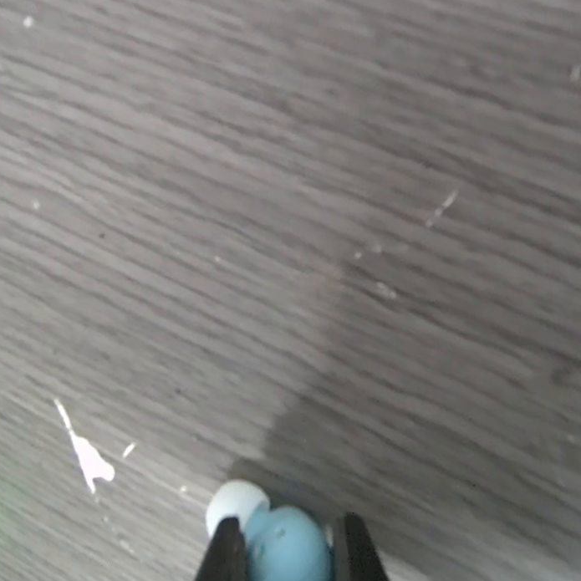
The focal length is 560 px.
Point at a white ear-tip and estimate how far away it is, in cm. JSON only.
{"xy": [236, 499], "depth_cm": 10.1}
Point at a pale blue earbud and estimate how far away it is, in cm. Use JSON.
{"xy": [291, 573], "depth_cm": 8.7}
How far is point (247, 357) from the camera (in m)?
0.097
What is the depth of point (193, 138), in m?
0.088
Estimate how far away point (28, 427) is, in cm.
12.0
